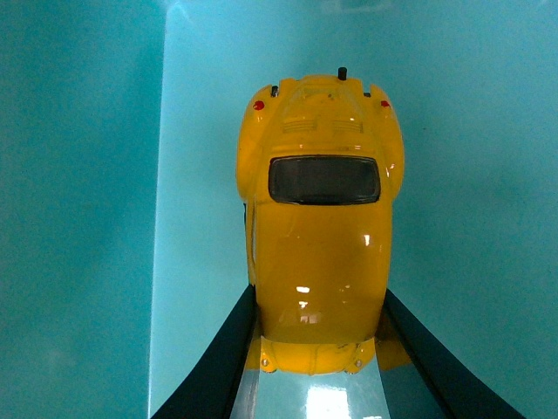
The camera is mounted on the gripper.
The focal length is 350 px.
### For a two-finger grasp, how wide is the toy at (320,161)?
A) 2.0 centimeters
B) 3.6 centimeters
B

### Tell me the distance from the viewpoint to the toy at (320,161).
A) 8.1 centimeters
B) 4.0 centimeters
A

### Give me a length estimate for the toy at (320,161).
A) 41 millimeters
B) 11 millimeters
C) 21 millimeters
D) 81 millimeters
D

